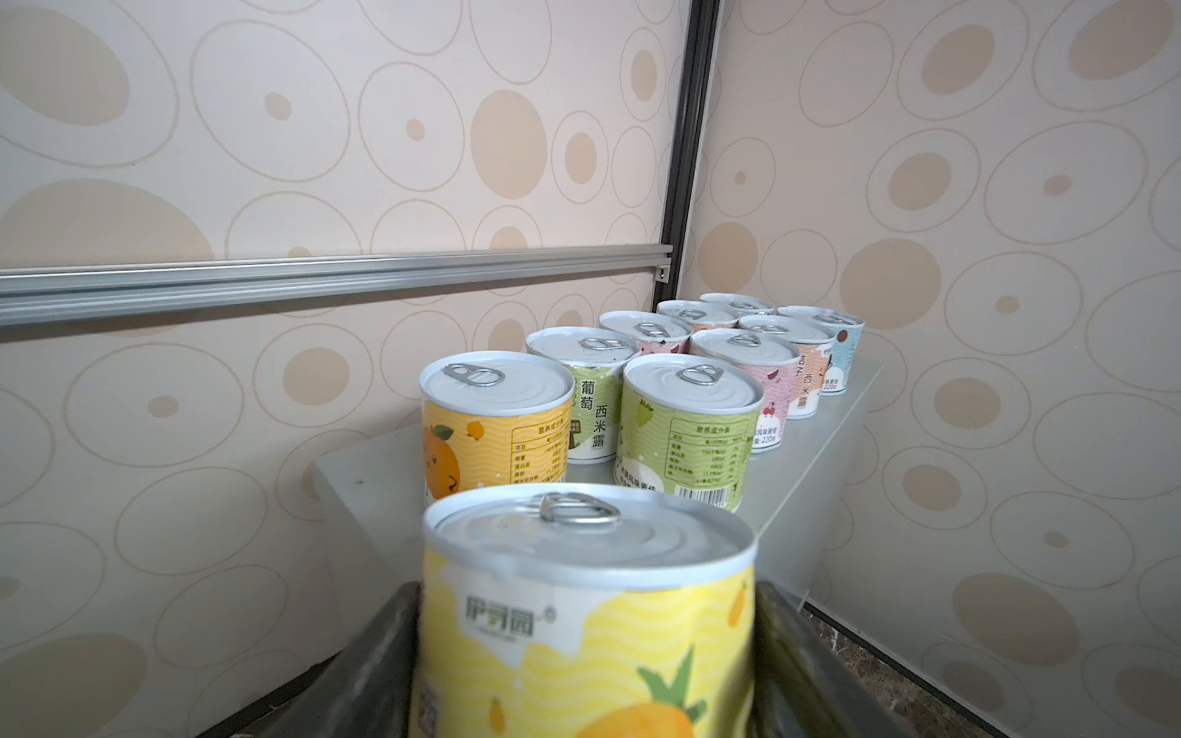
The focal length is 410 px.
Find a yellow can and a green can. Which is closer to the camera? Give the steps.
Yellow can: at (588, 613), depth ≈ 6.8 cm
Green can: at (691, 398), depth ≈ 20.9 cm
Depths: 6.8 < 20.9
Closer: yellow can
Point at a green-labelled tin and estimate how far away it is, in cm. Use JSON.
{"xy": [592, 352], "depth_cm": 25.9}
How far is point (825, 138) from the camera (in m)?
0.54
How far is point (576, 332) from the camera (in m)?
0.30
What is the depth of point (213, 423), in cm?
37.1
